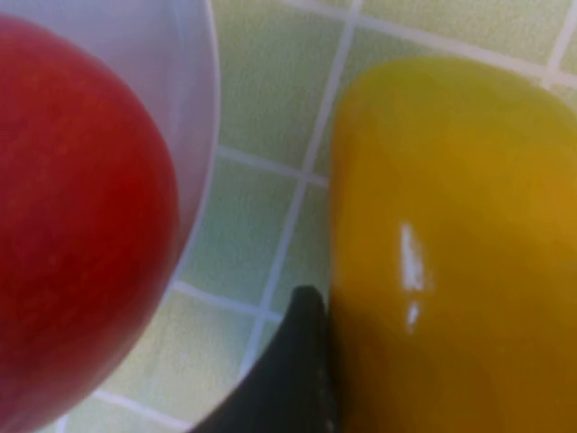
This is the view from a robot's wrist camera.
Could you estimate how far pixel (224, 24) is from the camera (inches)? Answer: 5.8 inches
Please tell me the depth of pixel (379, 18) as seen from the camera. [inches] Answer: 5.6 inches
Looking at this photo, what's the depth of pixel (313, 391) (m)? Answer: 0.075 metres
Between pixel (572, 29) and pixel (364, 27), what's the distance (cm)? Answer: 5.1 centimetres
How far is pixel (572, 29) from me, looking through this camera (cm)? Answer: 13.5 centimetres
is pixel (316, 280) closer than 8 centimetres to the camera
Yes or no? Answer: no
